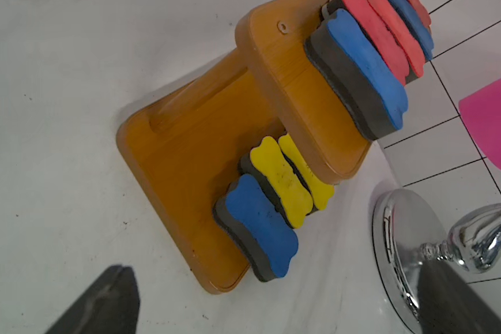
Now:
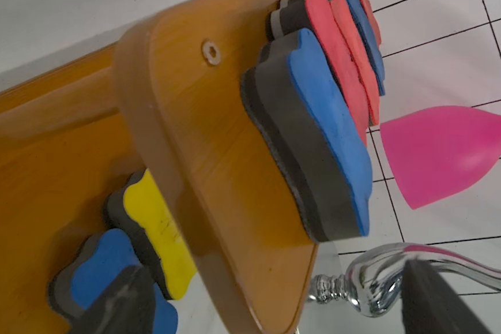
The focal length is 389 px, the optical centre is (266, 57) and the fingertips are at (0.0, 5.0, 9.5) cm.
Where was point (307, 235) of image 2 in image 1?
[361, 135]
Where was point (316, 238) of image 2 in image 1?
[367, 137]
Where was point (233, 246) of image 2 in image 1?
[311, 129]
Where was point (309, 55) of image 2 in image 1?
[343, 22]
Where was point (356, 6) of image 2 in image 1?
out of view
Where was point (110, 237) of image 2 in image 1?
[245, 179]
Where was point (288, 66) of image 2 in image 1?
[327, 28]
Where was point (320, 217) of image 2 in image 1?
[366, 119]
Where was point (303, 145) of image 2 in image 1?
[346, 75]
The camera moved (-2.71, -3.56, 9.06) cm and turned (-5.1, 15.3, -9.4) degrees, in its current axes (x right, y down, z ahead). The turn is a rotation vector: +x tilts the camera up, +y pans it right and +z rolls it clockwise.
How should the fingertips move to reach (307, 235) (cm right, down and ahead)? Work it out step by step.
Same point in image 1: (361, 135)
Lens distortion: small
Without the rotation = (361, 135) rotated by (5.1, -15.3, 9.4) degrees = (245, 104)
Shift in y = 104 - 235 = -131 px
Pixels from centre = 104 - 57 = 47 px
Depth = (focal length * move down - pixels from centre * move ahead) / shift = (389 * (-3.56) - 47 * 9.06) / (-131) = (-1384.84 - 425.82) / (-131) = -1810.66 / (-131) = 13.8 cm
Right of the camera ≈ 1.4 cm
Down from the camera ≈ 5.9 cm
Offset = (right, down, depth) - fingertips = (1.4, 5.9, 13.8) - (0.0, 5.0, 9.5) = (1.4, 0.9, 4.3) cm
Would the fingertips close on that exact spot? no
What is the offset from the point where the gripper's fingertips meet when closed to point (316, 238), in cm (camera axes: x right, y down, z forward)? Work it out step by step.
Same point in image 1: (367, 137)
Lens distortion: small
Without the rotation = (367, 137) rotated by (5.1, -15.3, 9.4) degrees = (250, 106)
Shift in y = 106 - 238 = -132 px
Pixels from centre = 106 - 57 = 49 px
Depth = (focal length * move down - pixels from centre * move ahead) / shift = (389 * (-3.56) - 49 * 9.06) / (-132) = (-1384.84 - 443.94) / (-132) = -1828.78 / (-132) = 13.9 cm
Right of the camera ≈ 1.8 cm
Down from the camera ≈ 6.0 cm
Offset = (right, down, depth) - fingertips = (1.8, 6.0, 13.9) - (0.0, 5.0, 9.5) = (1.8, 1.0, 4.4) cm
Would the fingertips close on that exact spot? no
